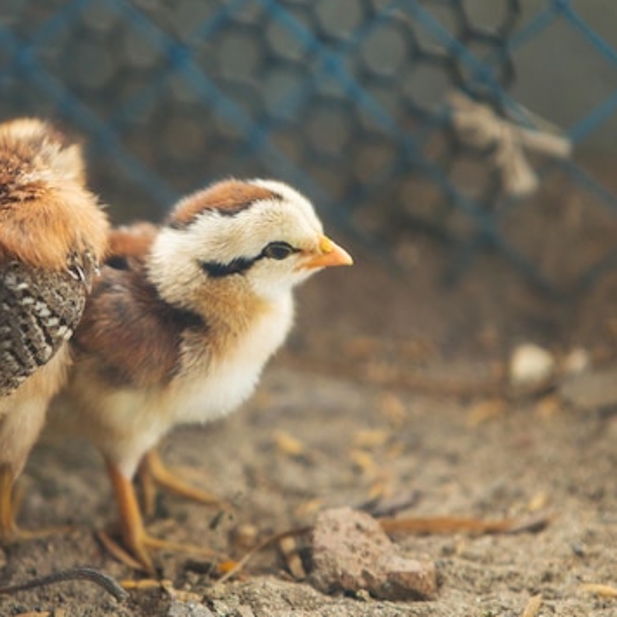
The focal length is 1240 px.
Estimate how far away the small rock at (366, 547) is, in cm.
302.3
